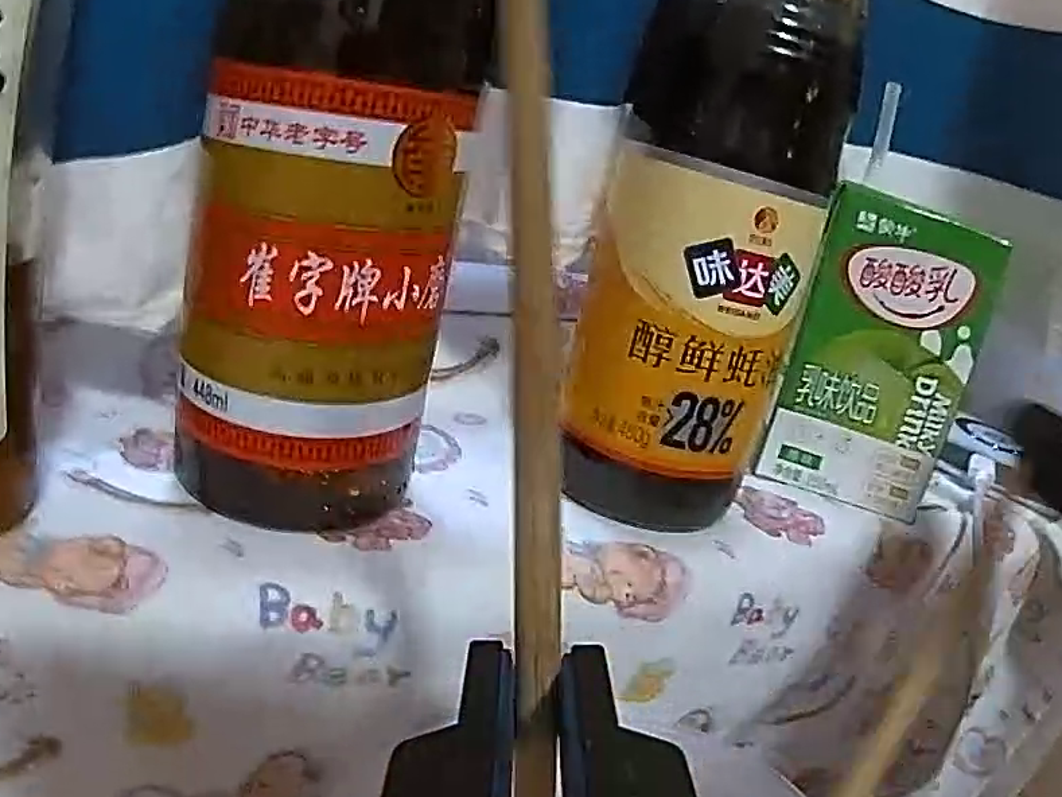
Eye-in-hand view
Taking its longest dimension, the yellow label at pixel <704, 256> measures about 8 cm.
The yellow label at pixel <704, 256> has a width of 5 cm.
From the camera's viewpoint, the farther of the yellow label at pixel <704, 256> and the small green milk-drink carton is the small green milk-drink carton.
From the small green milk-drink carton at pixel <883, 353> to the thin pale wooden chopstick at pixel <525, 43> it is 19 cm.
